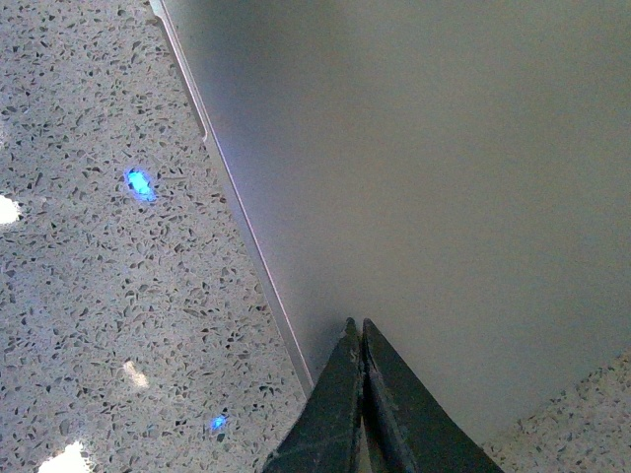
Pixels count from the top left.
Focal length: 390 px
Pixel [61, 251] sits 0.136 m from the camera.
The estimated depth of pixel [590, 391] from the camera is 0.152 m.
Measured from the camera, pixel [36, 368] is 0.129 m away.
The depth at pixel [582, 386] is 0.152 m.
The picture puts pixel [111, 176] at a depth of 0.142 m.
The actual distance between pixel [590, 391] and pixel [61, 251] is close to 0.204 m.
The camera sees pixel [30, 152] at a depth of 0.140 m.
The real-world distance between pixel [269, 357] and pixel [36, 368] is approximately 0.077 m.
